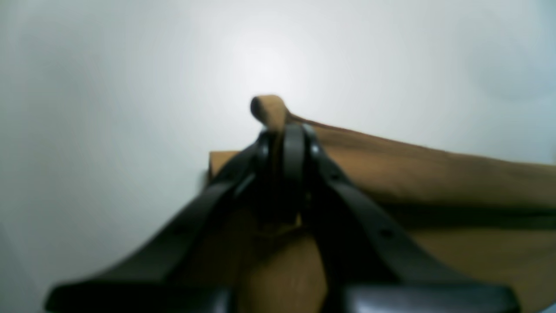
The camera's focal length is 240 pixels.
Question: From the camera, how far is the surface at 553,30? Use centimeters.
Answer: 28.4 cm

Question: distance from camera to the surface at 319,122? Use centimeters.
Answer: 20.6 cm

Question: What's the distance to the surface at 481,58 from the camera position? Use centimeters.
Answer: 25.2 cm

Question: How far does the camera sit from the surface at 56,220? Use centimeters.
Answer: 15.9 cm

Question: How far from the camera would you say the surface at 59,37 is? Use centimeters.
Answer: 17.8 cm

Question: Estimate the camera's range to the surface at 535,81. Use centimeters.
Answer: 26.4 cm

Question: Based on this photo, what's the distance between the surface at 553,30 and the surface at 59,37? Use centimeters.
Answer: 52.5 cm

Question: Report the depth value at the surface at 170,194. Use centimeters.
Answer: 17.5 cm

